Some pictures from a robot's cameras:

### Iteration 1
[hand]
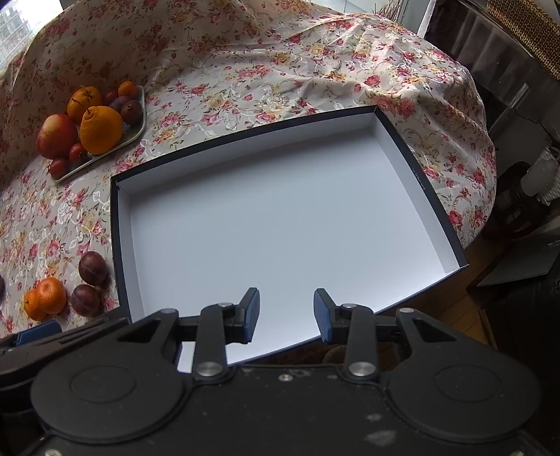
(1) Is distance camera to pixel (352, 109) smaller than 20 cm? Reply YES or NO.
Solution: NO

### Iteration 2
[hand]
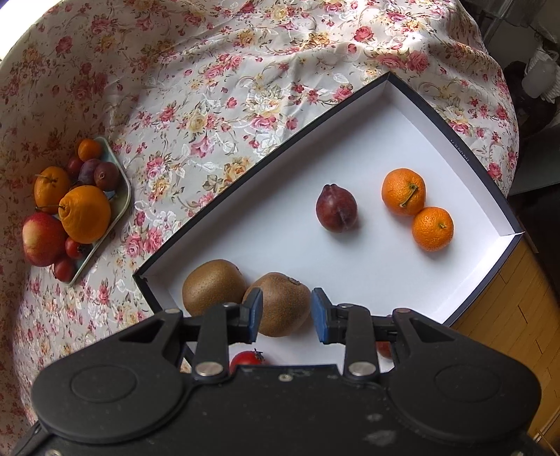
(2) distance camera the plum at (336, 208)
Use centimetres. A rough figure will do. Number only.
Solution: 21
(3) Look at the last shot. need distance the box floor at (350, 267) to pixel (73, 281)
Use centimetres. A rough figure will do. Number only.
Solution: 36
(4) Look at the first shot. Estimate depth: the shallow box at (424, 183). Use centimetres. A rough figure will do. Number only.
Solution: 25
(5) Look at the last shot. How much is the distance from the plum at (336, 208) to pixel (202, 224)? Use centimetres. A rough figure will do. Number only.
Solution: 12
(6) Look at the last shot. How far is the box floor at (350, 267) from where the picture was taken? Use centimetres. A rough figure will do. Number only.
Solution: 23
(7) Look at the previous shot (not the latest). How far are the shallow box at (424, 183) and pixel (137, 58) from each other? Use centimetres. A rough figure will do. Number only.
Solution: 46
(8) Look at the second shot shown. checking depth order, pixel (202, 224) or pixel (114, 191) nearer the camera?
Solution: pixel (202, 224)
